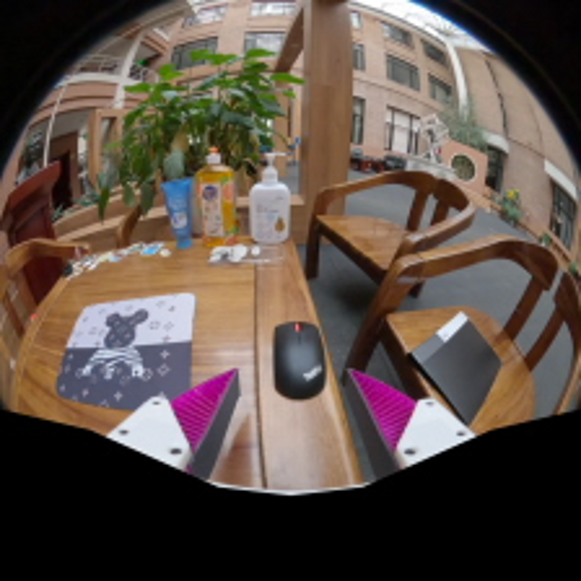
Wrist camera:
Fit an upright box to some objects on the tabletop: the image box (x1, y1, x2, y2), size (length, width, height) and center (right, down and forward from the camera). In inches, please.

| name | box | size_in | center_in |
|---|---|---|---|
| black computer mouse | [272, 322, 327, 399] | [3.4, 2.1, 1.0] | [0.3, 3.0, 9.6] |

